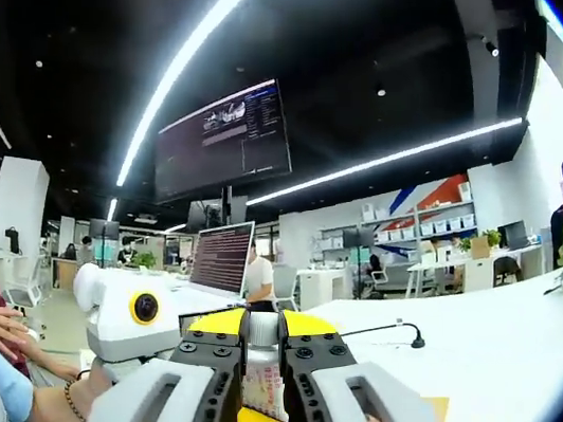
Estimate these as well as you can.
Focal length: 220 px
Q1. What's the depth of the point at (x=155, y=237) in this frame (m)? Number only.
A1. 5.05

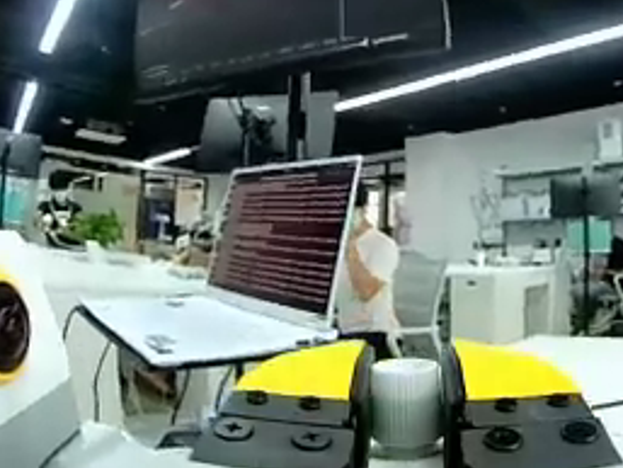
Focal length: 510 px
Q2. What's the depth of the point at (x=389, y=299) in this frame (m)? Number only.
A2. 2.25

